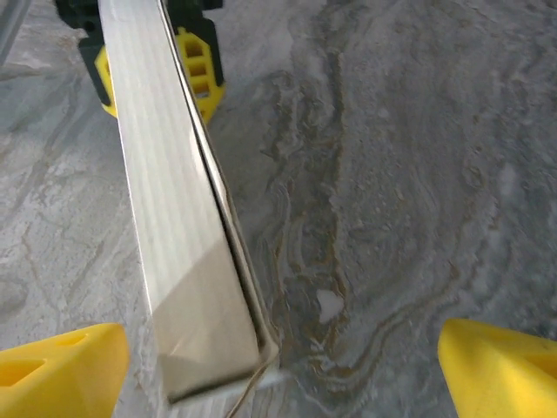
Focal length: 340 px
Looking at this photo, what's the depth of the surface at (506, 392)? [centimeters]
Answer: 6.8
What's the depth of the surface at (210, 338) in this frame? [centimeters]
Answer: 9.1
What's the depth of the surface at (400, 33) in this frame? [centimeters]
Answer: 35.6
What's the z-distance of the surface at (191, 275) from the camera? [centimeters]
Answer: 9.8
